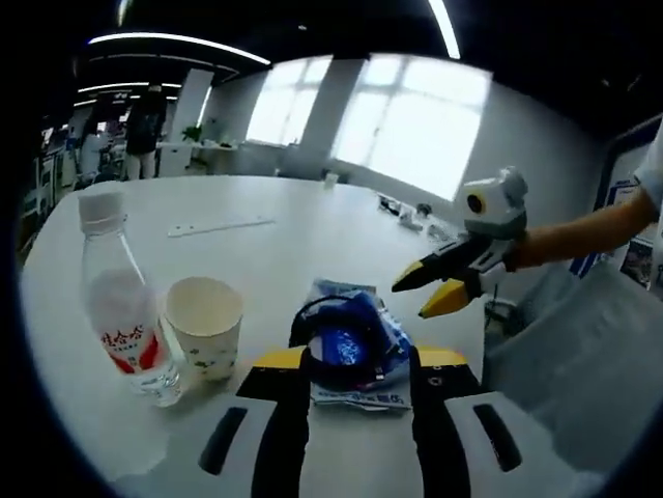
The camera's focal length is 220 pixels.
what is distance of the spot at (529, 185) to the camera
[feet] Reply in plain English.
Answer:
That's 5.4 ft.
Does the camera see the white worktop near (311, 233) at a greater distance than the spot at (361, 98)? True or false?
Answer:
False.
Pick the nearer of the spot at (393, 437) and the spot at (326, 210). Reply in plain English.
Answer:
Pretty sure it's the spot at (393, 437).
